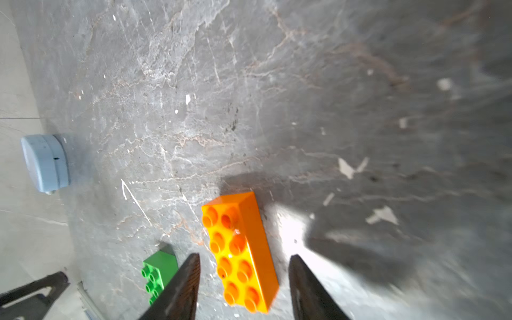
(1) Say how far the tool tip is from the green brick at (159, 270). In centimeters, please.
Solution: 12.2
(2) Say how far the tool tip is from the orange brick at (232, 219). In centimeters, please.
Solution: 2.3
